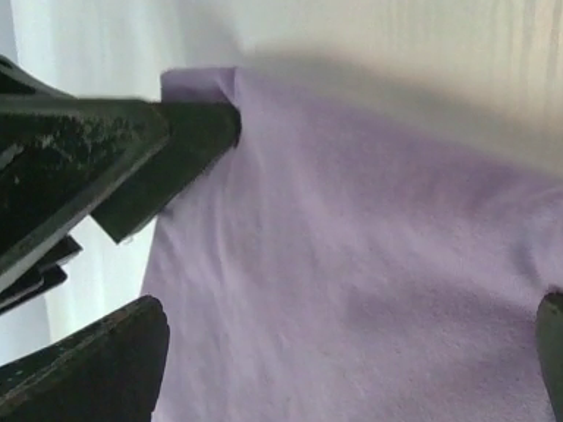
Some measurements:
Determine whether the cloth at x=371, y=374 is located at a distance greater than 100 millimeters from the camera. Answer yes or no. If something is missing from the image, reply "skip". -> yes
Tell me if point x=336, y=219 is beyond 320 millimeters from the camera. Answer yes or no. -> no
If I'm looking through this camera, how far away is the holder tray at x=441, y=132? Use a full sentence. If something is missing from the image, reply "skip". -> skip
Where along the depth axis is point x=191, y=261, counting from the camera? Use a full sentence. -> The distance between the lens and point x=191, y=261 is 295 millimeters.
